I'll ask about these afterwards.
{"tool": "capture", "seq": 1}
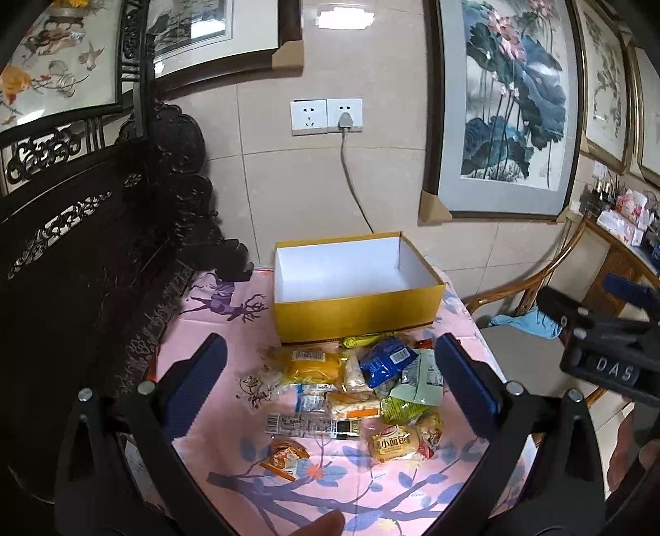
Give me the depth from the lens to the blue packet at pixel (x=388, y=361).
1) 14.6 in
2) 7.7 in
1
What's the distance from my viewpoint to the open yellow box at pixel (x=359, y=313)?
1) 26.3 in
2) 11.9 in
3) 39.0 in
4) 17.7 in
4
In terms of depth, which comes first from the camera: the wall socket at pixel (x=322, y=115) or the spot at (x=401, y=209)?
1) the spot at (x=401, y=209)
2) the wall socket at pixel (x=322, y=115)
2
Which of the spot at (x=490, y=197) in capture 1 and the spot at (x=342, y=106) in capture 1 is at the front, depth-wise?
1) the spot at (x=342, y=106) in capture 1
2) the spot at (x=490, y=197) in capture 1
1
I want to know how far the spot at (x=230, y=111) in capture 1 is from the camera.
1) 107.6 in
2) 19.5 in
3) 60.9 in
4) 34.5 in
2
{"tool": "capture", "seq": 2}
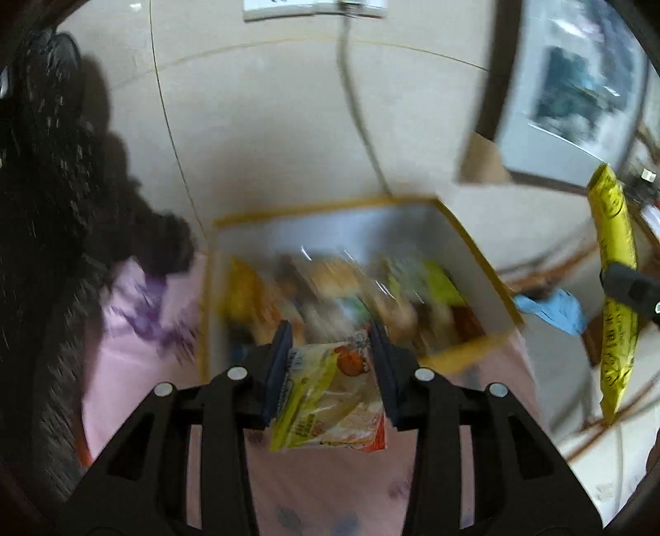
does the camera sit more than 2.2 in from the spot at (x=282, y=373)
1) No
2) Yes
2
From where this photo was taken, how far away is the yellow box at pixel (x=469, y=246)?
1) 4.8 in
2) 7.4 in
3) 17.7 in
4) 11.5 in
4
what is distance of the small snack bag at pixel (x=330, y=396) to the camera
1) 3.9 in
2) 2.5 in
1
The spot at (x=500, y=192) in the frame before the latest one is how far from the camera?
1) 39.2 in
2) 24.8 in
2
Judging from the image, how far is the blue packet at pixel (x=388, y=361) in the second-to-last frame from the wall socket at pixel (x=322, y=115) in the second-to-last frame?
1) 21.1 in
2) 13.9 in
1
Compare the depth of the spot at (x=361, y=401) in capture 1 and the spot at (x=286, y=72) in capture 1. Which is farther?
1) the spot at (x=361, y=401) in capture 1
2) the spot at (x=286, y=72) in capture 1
2
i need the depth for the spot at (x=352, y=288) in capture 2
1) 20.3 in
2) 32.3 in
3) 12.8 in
3
